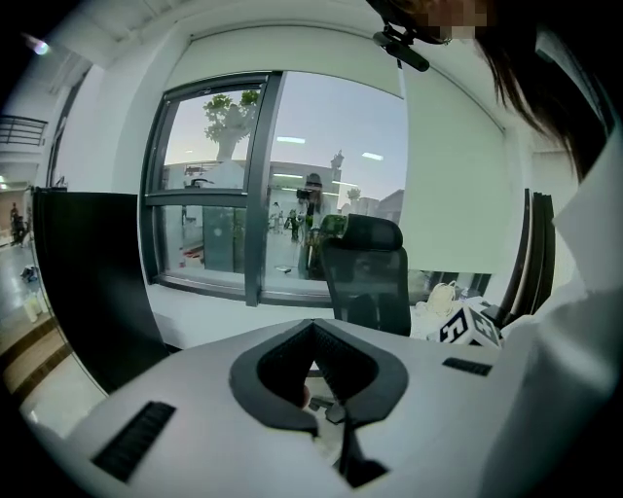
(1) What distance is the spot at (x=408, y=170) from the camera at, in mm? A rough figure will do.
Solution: around 752 mm
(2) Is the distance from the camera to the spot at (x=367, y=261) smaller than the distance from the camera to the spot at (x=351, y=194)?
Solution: yes
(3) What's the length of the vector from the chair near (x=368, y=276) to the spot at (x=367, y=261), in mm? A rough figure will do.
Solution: around 78 mm
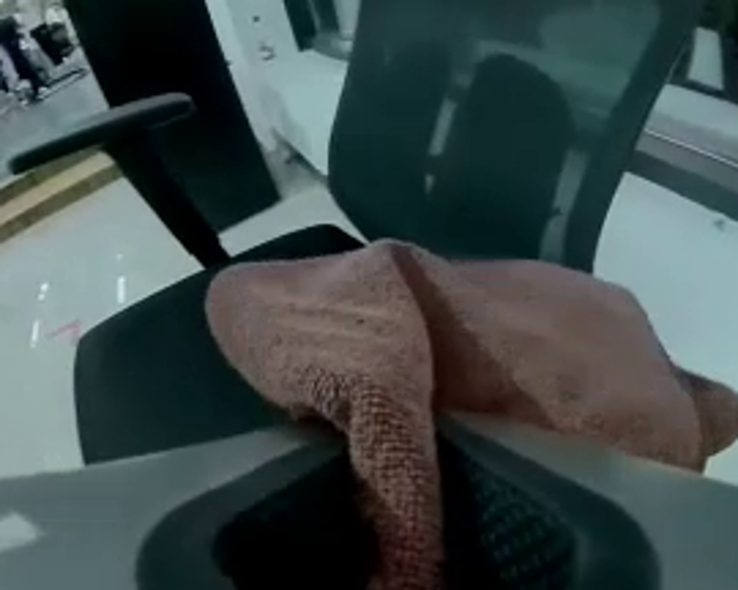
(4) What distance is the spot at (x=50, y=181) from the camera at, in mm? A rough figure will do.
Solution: around 2194 mm
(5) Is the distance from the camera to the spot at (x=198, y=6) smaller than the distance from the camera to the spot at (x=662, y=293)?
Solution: no
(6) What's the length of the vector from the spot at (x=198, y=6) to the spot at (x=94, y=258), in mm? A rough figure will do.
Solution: around 1170 mm
